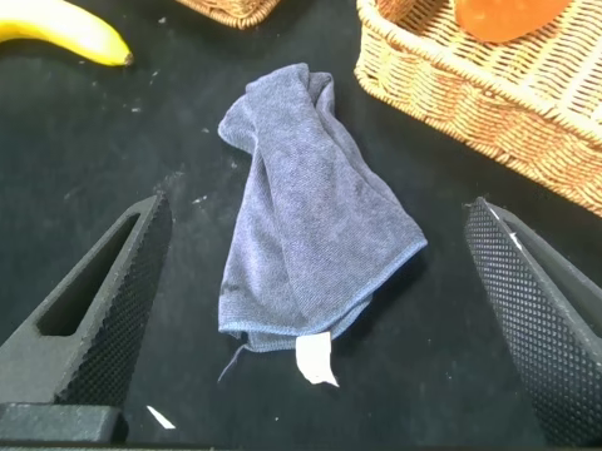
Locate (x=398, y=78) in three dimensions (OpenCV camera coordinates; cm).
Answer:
(6.6, -10.0, 28.0)

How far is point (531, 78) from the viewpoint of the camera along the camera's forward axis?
29.3 cm

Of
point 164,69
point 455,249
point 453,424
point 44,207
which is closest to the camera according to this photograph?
point 453,424

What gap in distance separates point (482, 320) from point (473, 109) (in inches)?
5.15

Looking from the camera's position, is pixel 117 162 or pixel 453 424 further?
pixel 117 162

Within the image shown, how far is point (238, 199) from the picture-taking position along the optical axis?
0.296 metres

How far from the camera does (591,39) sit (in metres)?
0.298

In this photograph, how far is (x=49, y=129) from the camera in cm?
33.2

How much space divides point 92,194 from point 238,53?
165 millimetres

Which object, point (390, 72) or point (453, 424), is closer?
point (453, 424)

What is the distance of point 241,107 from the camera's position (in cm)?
28.9

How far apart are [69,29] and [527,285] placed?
381 millimetres

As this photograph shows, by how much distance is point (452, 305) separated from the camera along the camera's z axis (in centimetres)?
25.8

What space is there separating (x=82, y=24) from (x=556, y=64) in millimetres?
367

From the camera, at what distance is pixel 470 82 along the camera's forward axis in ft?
0.767

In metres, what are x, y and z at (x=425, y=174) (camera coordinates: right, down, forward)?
(0.087, -0.035, 0.287)

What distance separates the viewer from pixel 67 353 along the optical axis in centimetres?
7.3

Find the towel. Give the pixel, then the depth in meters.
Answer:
[310,221], 0.253 meters
